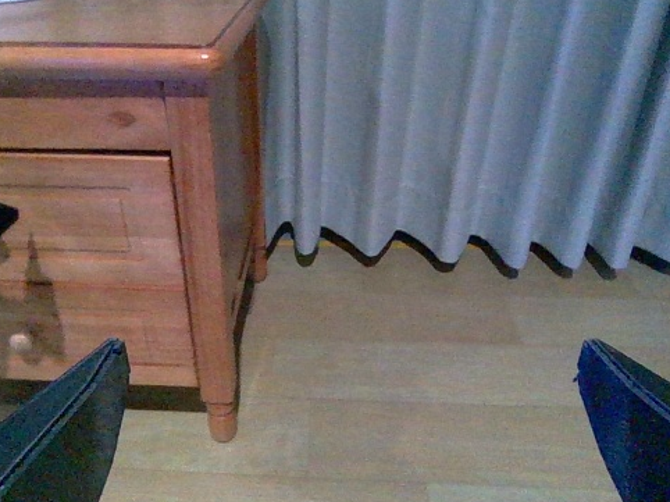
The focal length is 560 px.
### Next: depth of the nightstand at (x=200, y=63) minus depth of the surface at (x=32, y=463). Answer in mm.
Just about 365 mm.

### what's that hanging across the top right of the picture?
a grey-blue curtain

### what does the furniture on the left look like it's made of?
it looks like it's made of wood with a warm brown finish.

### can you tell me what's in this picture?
a wooden piece of furniture with drawers stands on a pale wood-look floor next to a long grey-blue curtain, with dark gripper fingers poking in at the lower corners.

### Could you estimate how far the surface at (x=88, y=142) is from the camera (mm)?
Around 485 mm.

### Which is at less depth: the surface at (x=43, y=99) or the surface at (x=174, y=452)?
Should be the surface at (x=43, y=99).

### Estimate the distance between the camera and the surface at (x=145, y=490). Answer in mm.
Around 665 mm.

